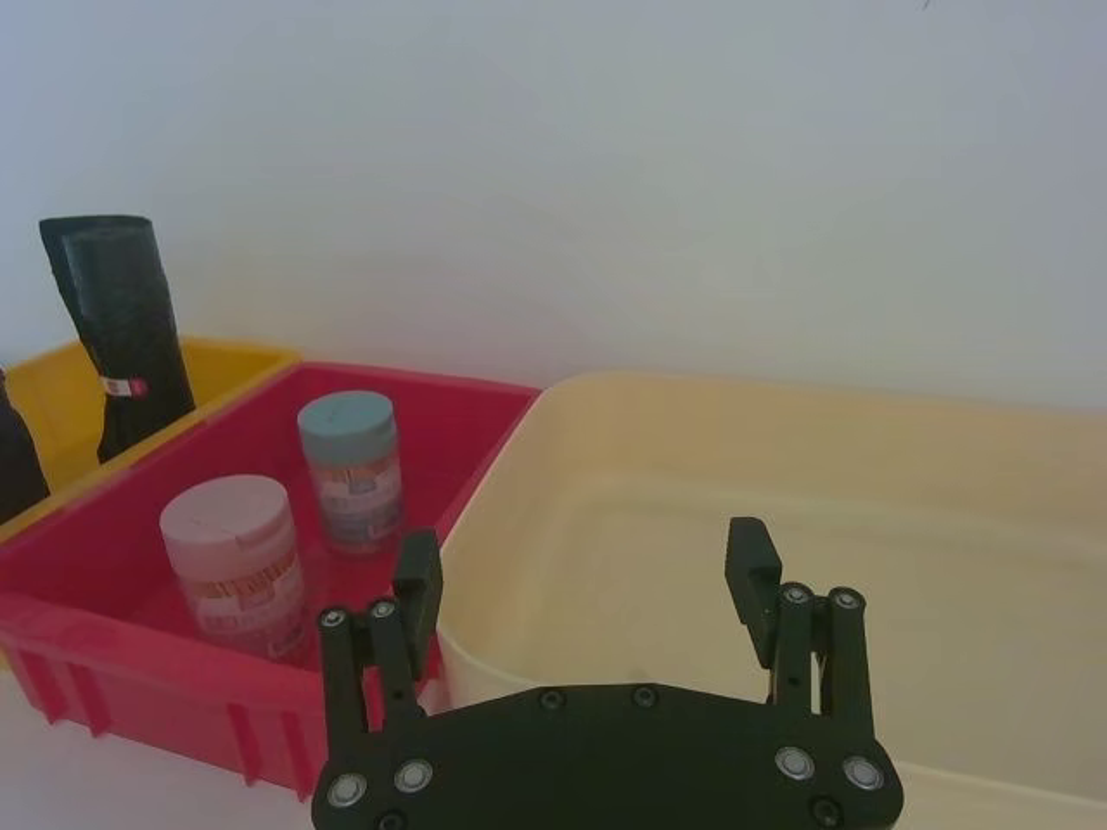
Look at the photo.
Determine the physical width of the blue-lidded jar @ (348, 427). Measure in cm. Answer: 4.4 cm
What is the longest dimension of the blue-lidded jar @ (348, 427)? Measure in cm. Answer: 8.9 cm
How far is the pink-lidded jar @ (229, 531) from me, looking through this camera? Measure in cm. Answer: 26.7 cm
